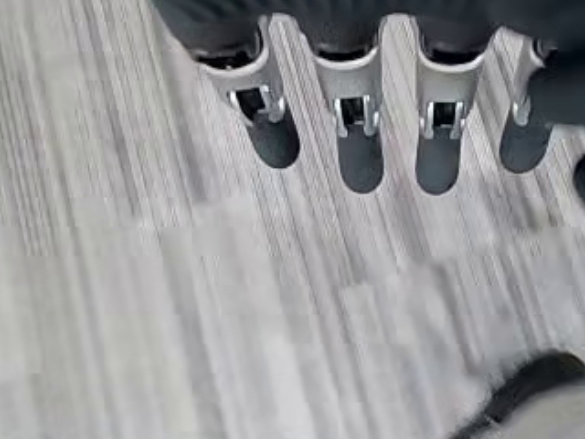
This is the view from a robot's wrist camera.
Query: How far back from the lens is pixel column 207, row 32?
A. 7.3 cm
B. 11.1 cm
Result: B.
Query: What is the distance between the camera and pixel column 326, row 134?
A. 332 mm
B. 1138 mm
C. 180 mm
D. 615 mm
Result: D.
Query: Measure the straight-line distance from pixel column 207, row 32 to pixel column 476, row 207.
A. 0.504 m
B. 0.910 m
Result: A.
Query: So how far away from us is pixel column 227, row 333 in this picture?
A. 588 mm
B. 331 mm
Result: A.
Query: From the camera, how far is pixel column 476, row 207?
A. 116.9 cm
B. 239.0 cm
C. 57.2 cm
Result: C.
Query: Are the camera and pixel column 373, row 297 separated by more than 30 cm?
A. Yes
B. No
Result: A.
